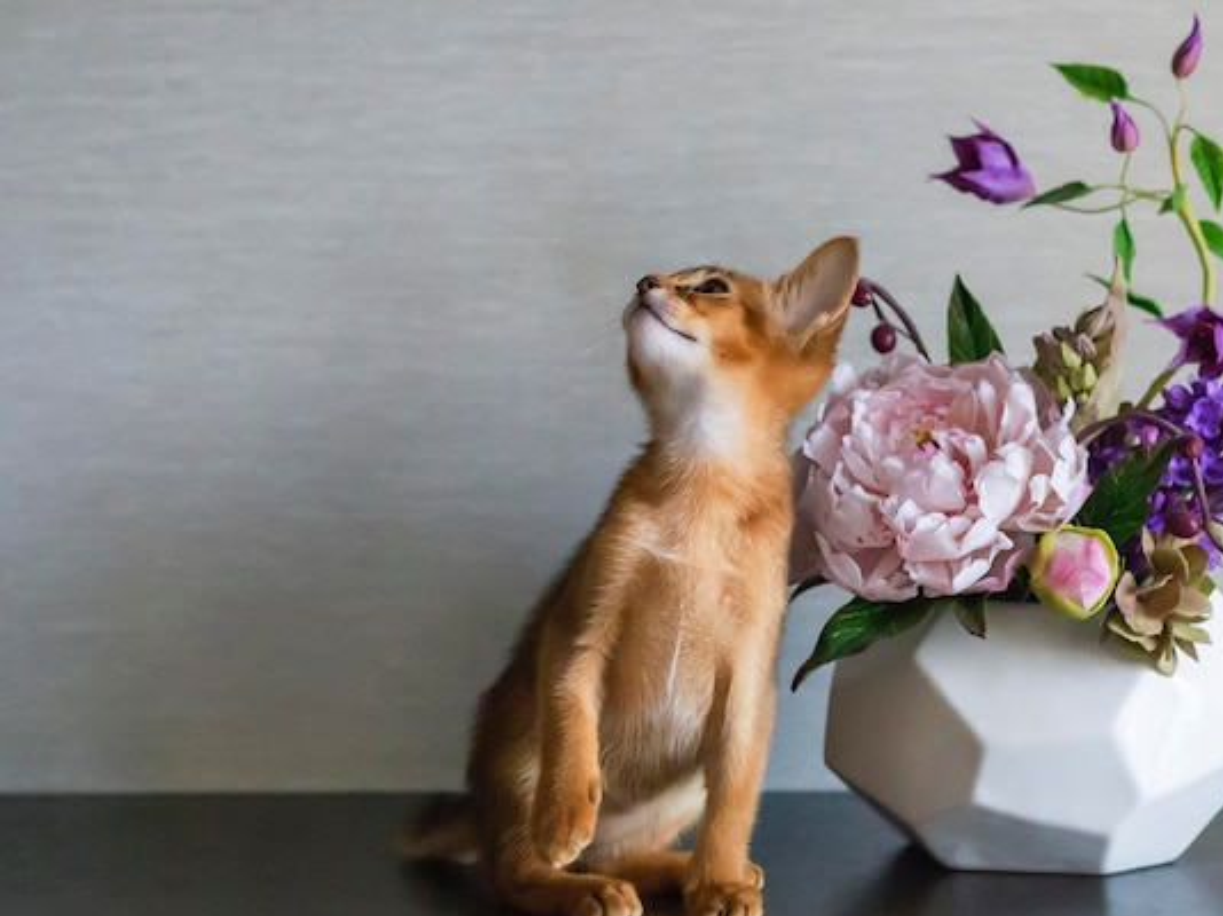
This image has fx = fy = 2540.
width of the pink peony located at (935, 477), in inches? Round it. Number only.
4
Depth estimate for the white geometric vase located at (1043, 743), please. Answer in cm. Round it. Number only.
95
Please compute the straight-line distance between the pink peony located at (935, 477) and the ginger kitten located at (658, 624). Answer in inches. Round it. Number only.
5
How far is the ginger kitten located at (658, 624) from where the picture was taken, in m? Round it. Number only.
0.92
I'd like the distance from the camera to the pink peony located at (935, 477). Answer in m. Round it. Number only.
0.93
